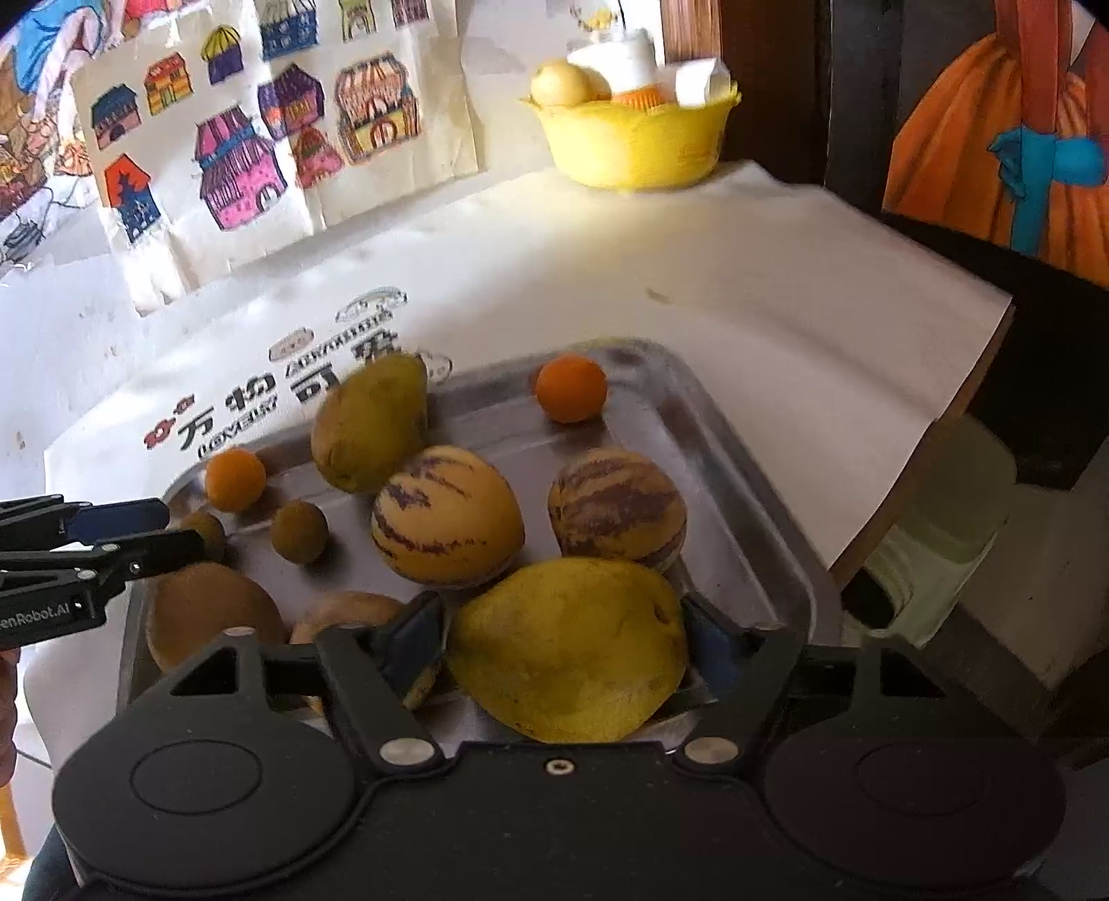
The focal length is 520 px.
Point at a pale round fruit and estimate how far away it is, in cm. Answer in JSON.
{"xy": [448, 524], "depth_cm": 16.8}
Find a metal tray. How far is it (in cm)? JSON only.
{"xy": [745, 555], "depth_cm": 18.8}
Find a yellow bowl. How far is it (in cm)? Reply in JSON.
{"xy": [602, 142], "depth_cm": 38.3}
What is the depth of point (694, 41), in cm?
39.7
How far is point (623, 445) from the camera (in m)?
0.239
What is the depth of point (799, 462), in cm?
21.8
